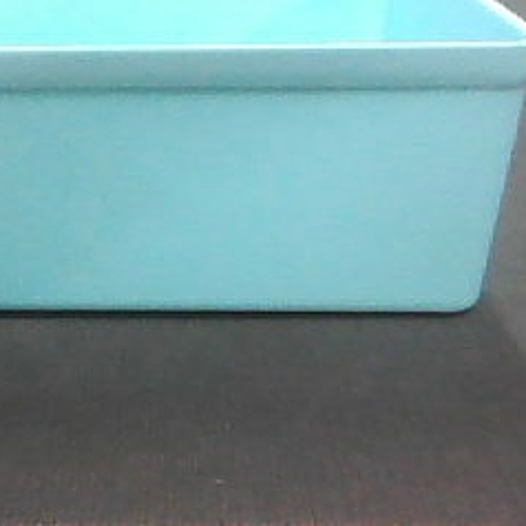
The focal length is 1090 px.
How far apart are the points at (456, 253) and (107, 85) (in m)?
0.135
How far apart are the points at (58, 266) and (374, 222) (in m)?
0.111
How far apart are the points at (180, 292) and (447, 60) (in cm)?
12.0
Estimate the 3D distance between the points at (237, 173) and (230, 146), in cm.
1.0
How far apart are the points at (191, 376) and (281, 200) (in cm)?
6.8
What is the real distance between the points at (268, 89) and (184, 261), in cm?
6.9
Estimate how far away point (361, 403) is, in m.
0.343
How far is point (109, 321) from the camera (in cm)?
39.3
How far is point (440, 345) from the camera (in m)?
0.372
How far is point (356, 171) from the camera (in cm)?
36.6
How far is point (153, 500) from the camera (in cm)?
29.9
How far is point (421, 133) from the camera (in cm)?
35.9
